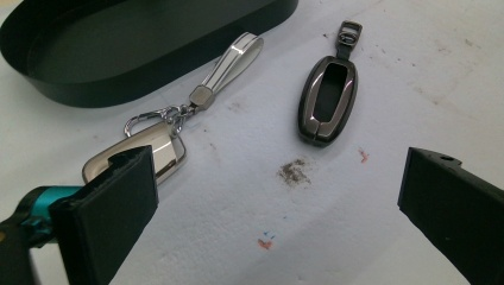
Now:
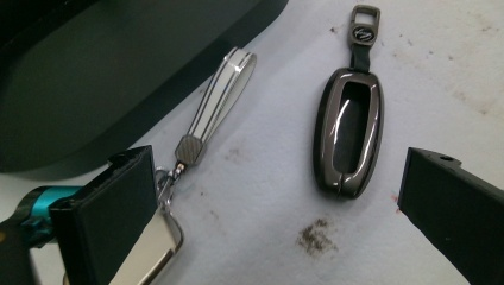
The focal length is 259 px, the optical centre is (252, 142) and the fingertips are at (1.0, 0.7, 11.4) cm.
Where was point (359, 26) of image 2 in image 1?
[345, 33]
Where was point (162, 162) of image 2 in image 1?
[176, 103]
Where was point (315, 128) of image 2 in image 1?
[302, 96]
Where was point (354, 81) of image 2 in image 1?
[336, 63]
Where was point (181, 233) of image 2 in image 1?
[184, 150]
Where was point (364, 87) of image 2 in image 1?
[343, 67]
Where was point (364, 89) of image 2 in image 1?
[343, 69]
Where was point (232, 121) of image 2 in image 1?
[238, 85]
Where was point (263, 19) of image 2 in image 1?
[272, 20]
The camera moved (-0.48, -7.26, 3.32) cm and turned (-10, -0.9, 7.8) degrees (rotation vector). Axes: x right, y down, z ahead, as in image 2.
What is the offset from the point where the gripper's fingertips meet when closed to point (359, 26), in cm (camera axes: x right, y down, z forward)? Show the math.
In image 1: (345, 33)
Lens distortion: small
Corrected for the turn = (345, 33) rotated by (10, 0.9, -7.8) degrees = (339, -40)
Shift in y = -40 - 26 = -66 px
Pixels from centre = -40 - 142 = -182 px
Depth = (focal length * move down - pixels from centre * move ahead) / shift = (259 * (-7.26) - (-182) * 3.32) / (-66) = (-1880.34 - (-604.24)) / (-66) = -1276.1 / (-66) = 19.3 cm
Right of the camera = (x - centre x) * depth / focal length = (359 - 252) * 19.3 / 259 = 8.0 cm
Down from the camera = (y - centre y) * depth / focal length = (26 - 142) * 19.3 / 259 = -8.6 cm
Offset = (right, down, depth) - fingertips = (8.0, -8.6, 19.3) - (1.0, 0.7, 11.4) = (7.0, -9.3, 7.9) cm
Is that point where the fingertips would close? no
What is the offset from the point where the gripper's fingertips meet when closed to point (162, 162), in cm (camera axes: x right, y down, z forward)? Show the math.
In image 1: (176, 103)
Lens distortion: small
Corrected for the turn = (176, 103) rotated by (10, 0.9, -7.8) degrees = (170, 66)
Shift in y = 66 - 162 = -96 px
Pixels from centre = 66 - 142 = -76 px
Depth = (focal length * move down - pixels from centre * move ahead) / shift = (259 * (-7.26) - (-76) * 3.32) / (-96) = (-1880.34 - (-252.32)) / (-96) = -1628.02 / (-96) = 17.0 cm
Right of the camera = (x - centre x) * depth / focal length = (162 - 252) * 17.0 / 259 = -5.9 cm
Down from the camera = (y - centre y) * depth / focal length = (162 - 142) * 17.0 / 259 = 1.3 cm
Offset = (right, down, depth) - fingertips = (-5.9, 1.3, 17.0) - (1.0, 0.7, 11.4) = (-6.9, 0.6, 5.6) cm
Is that point where the fingertips would close? no
